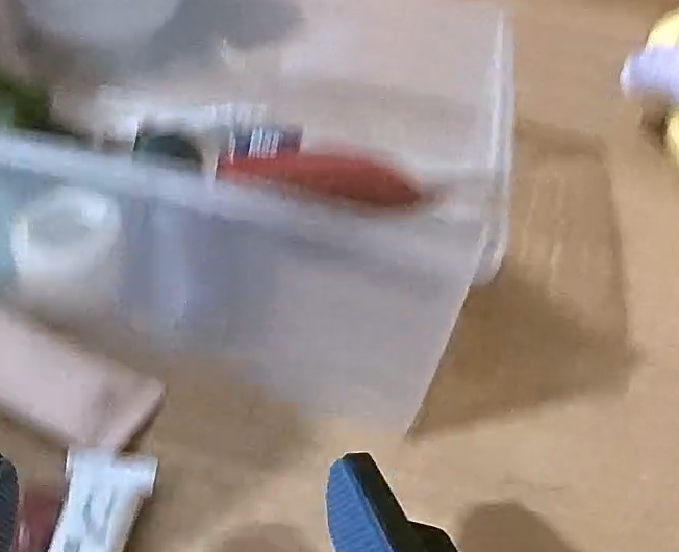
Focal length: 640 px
- Camera-to-point (310, 57) range? Don't use digits.
- Two hundred seventy-eight millimetres.
- Tell me which of point (294, 434) and point (311, 51) sits nearer to the lens.
- Point (294, 434).
- Compare point (553, 334) with point (23, 396): which one is closer to the camera?
- Point (23, 396).
- What is the depth separation between point (607, 466) and point (453, 77), the farther of the two? Don't use digits.
- Eighty-three millimetres.
- distance from point (553, 334) to point (23, 396)? Don't use digits.
- One hundred seventy-seven millimetres.
- Can you estimate how far point (310, 57) is from point (294, 434)? Don't use digits.
- One hundred seventy-three millimetres.
